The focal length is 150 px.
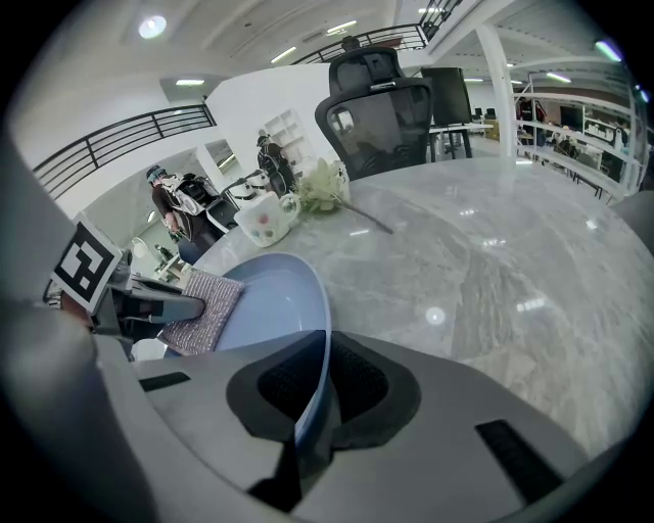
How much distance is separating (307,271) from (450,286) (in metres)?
0.133

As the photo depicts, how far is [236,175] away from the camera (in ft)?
11.549

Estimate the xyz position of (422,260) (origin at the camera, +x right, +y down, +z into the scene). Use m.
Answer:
(0.095, 0.005, 0.144)

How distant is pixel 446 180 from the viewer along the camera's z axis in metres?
0.244

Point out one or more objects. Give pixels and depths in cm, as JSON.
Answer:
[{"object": "scrubber", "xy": [219, 303], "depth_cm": 18.6}]

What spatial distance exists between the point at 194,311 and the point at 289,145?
378.3 centimetres

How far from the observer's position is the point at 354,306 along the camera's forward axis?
0.140 metres

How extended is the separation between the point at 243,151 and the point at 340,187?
14.046 feet

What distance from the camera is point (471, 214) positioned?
15.7 cm

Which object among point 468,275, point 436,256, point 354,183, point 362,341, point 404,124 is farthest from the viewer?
point 404,124

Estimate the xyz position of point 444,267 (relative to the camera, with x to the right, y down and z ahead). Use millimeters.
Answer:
(109, 11, 127)

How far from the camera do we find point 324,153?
2.929m

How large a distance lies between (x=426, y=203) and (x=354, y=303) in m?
0.193

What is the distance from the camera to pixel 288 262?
177 millimetres

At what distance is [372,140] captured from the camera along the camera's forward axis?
544 millimetres

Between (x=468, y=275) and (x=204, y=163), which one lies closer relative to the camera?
(x=468, y=275)

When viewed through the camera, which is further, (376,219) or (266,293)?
(376,219)

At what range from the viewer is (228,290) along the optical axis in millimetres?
200
